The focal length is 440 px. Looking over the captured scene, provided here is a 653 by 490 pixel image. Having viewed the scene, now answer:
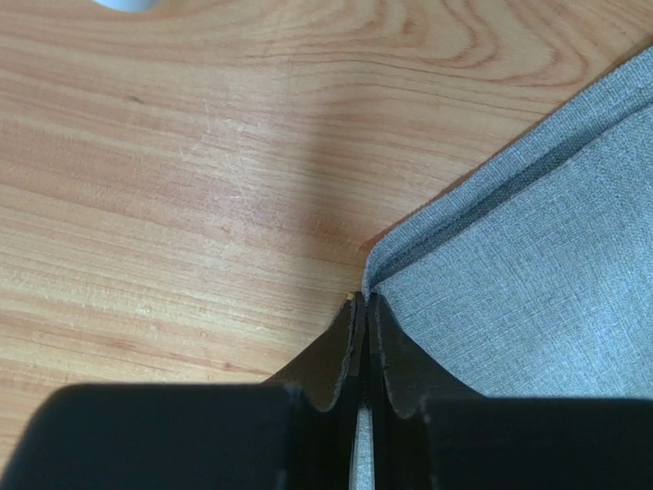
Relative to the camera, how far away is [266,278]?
0.501 ft

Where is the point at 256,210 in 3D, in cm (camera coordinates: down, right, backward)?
(-1.1, -2.2, -14.5)

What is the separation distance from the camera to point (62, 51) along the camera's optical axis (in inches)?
5.10

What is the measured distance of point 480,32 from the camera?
125 mm

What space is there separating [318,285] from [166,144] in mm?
65

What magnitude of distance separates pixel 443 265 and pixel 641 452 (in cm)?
12.0

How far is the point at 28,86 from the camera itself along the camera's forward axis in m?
0.13

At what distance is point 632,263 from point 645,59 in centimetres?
6.7

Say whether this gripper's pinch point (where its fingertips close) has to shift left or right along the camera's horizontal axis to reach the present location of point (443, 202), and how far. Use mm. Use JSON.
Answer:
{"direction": "right", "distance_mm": 24}

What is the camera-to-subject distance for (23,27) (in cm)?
12.8

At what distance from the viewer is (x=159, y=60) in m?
0.13

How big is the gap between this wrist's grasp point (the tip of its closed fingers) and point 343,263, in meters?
0.02

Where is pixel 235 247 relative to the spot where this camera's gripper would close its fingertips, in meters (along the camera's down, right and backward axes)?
(-0.020, -0.043, 0.000)

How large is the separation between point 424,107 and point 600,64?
56 mm

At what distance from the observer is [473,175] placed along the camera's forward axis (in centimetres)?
13.8

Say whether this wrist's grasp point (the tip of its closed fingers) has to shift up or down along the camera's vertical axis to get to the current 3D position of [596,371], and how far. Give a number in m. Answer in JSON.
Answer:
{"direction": "down", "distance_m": 0.029}

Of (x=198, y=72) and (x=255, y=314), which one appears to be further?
(x=255, y=314)

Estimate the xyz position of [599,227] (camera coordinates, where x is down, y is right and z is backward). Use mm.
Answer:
(-6, 93, -142)

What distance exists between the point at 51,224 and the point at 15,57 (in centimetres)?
4.8

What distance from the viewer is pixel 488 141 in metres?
0.14

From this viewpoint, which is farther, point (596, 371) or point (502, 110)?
point (596, 371)

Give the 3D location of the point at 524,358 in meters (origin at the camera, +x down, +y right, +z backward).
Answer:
(0.042, 0.074, -0.158)

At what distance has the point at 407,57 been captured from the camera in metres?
0.13

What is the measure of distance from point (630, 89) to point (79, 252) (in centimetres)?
18.2
